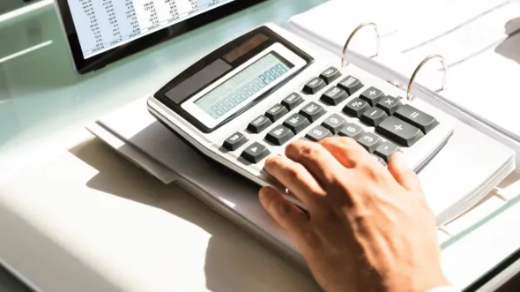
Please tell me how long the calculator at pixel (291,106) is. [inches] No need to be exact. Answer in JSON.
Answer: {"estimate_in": 8}
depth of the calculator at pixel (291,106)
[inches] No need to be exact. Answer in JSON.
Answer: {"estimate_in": 39}
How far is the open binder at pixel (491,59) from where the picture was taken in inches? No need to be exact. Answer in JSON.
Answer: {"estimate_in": 43}
